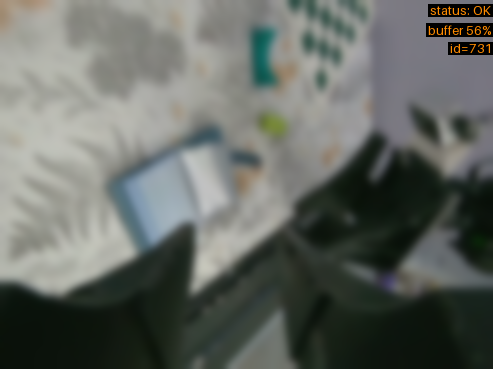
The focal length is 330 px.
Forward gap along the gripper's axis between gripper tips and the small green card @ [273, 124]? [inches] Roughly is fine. 12
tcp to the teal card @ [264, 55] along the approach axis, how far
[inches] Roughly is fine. 14
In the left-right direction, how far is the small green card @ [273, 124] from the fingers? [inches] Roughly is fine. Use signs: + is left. -2
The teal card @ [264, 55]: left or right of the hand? right
